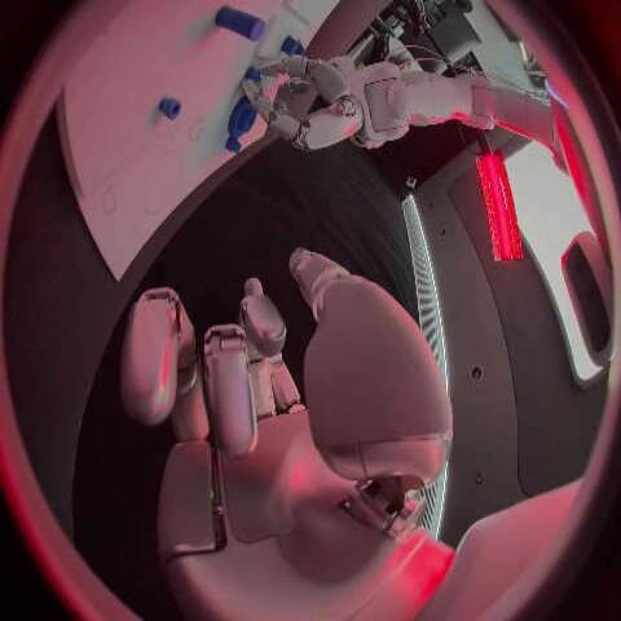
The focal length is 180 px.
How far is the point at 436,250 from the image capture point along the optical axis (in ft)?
6.311

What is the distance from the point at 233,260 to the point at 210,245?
5.4 centimetres

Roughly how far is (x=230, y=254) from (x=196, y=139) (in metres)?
0.193

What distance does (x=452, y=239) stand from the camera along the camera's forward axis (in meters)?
1.751

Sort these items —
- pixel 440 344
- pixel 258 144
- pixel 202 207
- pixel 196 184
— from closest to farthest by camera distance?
pixel 196 184, pixel 202 207, pixel 258 144, pixel 440 344

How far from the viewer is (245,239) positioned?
35.2 centimetres

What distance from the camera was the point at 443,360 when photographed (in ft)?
4.661

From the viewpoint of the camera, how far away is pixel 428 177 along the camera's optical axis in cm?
240.2

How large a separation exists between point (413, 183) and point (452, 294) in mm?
2042

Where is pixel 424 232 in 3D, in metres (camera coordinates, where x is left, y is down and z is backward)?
(-1.807, -0.949, -2.174)

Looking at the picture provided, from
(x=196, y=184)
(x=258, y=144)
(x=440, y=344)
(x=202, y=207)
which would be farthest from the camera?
(x=440, y=344)

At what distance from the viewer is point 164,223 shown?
0.211 meters

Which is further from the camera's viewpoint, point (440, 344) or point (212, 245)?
point (440, 344)

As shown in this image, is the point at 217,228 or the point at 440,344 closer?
the point at 217,228

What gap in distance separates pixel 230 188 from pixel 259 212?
0.084m

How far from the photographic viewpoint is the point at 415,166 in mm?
2357

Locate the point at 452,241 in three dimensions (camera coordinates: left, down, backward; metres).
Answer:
(-1.931, -0.730, -1.744)

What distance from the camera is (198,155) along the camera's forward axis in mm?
173

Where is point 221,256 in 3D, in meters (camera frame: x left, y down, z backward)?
(0.162, -0.083, -0.306)

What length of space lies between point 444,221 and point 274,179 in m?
2.666

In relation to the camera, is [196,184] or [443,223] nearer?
[196,184]

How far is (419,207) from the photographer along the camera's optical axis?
2.405 m

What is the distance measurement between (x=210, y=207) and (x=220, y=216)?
2.7 cm
